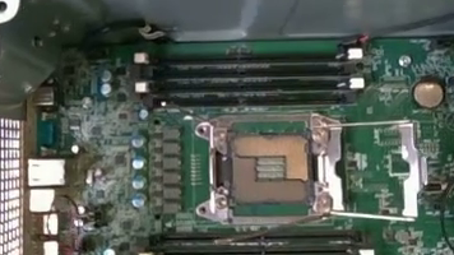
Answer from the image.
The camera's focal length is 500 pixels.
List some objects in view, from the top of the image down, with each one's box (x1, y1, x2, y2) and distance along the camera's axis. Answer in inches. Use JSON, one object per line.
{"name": "black RAM slot", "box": [152, 52, 360, 68], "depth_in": 14.3}
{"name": "black RAM slot", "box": [152, 64, 363, 82], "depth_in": 14.2}
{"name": "black RAM slot", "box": [153, 76, 352, 96], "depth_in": 14.2}
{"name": "black RAM slot", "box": [156, 83, 355, 101], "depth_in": 14.2}
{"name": "black RAM slot", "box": [150, 92, 356, 108], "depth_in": 14.2}
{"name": "CPU socket", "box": [195, 115, 343, 226], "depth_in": 14.0}
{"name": "black RAM slot", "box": [150, 227, 366, 245], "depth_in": 13.7}

